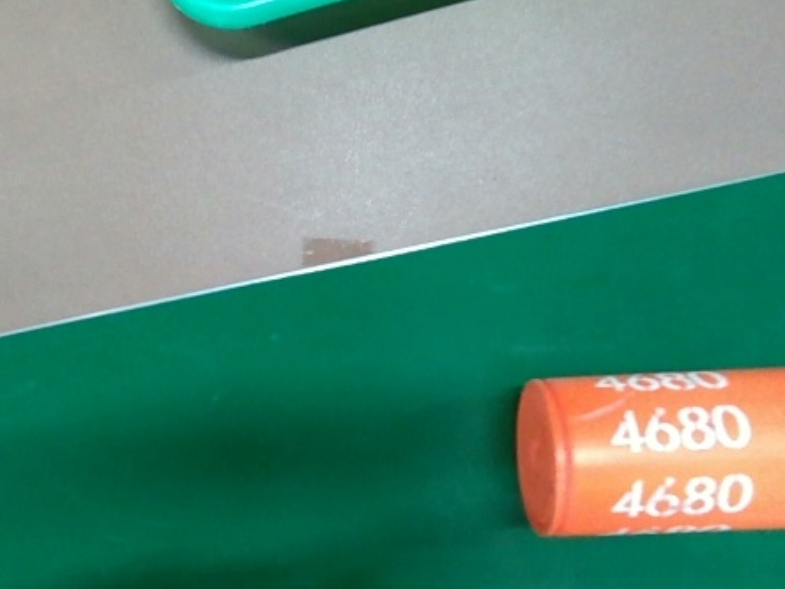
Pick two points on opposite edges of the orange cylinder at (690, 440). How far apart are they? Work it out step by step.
True size ≈ 4.3 cm
Edges: (688, 371), (694, 530)
Size in the image = √((694 - 688)² + (530 - 371)²) = 159 px
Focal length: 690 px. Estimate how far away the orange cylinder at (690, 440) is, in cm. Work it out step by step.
Distance = focal length × true size / size in the image = 690 × 4.3 / 159 = 18.7 cm
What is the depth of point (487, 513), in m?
0.220
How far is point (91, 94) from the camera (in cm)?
27.8
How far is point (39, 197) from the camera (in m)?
0.286
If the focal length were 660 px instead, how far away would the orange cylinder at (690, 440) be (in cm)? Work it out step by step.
Distance = focal length × true size / size in the image = 660 × 4.3 / 159 = 17.8 cm
